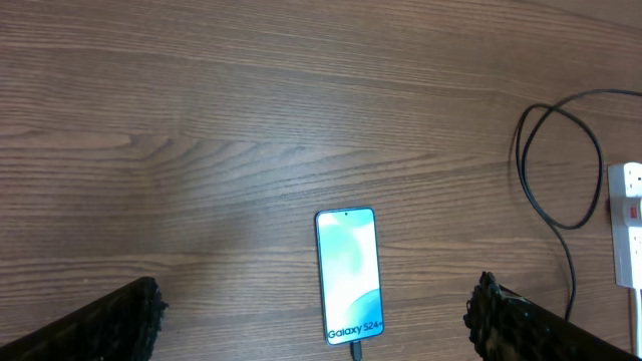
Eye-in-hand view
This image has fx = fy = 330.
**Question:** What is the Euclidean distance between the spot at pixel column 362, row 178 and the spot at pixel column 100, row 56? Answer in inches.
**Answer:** approx. 12.5 inches

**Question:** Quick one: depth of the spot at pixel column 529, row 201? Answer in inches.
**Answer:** approx. 19.8 inches

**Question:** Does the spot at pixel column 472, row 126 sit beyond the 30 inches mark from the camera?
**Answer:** no

